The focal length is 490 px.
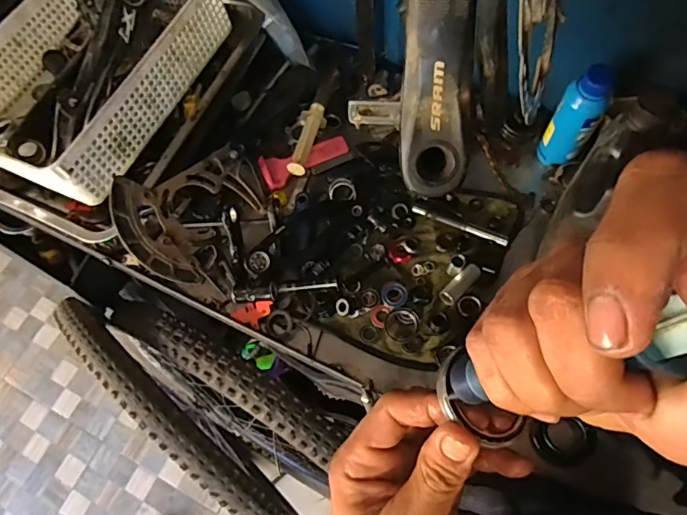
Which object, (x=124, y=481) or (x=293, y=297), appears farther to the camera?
(x=124, y=481)

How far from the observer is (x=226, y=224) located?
0.598m

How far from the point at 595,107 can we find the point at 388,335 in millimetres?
331

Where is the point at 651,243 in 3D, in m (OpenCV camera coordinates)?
(0.070, -0.003, 0.110)

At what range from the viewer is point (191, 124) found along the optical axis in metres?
0.588

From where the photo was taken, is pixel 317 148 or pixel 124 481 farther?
pixel 124 481

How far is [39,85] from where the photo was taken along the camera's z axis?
2.078ft

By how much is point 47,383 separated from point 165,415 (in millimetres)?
958

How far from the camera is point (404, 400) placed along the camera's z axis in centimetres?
25.0

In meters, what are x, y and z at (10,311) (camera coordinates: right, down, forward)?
(-1.068, 0.174, 1.559)

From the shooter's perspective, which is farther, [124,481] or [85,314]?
[124,481]

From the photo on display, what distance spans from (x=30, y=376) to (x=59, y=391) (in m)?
0.103

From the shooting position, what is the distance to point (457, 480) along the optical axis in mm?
231

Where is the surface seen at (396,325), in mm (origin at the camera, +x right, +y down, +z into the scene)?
(61, 80, 564)

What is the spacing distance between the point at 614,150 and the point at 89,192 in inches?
21.28

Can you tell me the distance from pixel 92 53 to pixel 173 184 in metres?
0.181

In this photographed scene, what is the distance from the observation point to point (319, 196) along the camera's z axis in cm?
63.1

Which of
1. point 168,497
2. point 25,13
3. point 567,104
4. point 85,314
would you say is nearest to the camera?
point 567,104

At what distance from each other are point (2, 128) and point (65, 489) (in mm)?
1118

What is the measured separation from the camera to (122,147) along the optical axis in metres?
0.557

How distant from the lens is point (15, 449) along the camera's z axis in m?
1.380

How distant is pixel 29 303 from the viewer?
5.193 ft

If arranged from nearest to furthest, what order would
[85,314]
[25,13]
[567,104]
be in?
[567,104] → [25,13] → [85,314]
